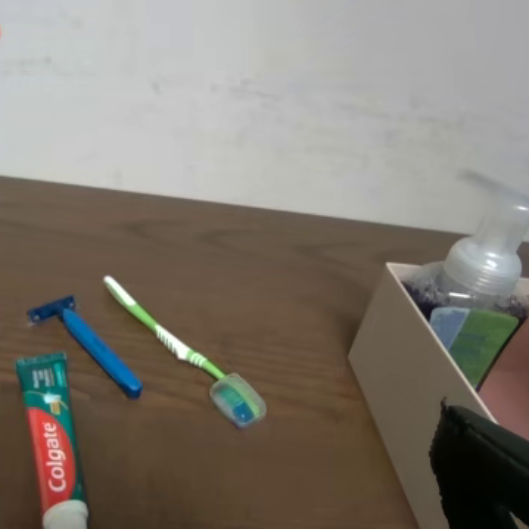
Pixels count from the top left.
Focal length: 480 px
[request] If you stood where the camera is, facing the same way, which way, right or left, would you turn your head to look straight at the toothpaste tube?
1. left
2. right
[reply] 1. left
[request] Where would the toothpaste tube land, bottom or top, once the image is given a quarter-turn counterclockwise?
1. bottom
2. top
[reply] 1. bottom
